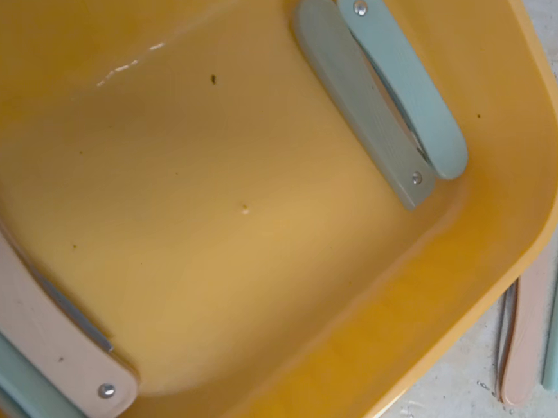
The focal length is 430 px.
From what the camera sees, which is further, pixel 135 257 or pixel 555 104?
pixel 135 257

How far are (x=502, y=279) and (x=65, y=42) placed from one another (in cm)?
17.4

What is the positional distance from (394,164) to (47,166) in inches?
5.59

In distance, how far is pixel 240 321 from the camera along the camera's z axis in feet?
0.660

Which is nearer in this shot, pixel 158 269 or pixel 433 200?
pixel 158 269

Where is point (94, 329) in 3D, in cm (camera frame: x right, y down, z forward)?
(-6.9, 4.5, 18.8)

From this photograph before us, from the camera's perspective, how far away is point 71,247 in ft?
0.626

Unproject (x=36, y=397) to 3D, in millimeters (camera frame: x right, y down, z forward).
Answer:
(-84, 65, 176)

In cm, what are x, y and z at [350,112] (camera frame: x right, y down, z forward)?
(3.5, -4.2, 20.4)

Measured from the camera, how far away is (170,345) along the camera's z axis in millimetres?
196

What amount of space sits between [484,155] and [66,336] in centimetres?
19.7

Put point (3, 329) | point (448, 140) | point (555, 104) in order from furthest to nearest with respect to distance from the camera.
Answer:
1. point (448, 140)
2. point (3, 329)
3. point (555, 104)

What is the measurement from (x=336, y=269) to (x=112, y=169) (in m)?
0.102

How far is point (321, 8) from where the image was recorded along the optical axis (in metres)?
0.201

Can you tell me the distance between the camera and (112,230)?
19.3 centimetres

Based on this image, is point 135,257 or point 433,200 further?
point 433,200

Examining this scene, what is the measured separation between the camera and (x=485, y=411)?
0.227m

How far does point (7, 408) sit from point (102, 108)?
0.106 m

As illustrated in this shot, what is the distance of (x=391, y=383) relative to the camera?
15.0cm

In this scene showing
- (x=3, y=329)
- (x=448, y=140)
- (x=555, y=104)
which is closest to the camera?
(x=555, y=104)

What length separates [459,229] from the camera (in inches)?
8.15

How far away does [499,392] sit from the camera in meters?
0.227

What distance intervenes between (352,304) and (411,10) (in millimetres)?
135
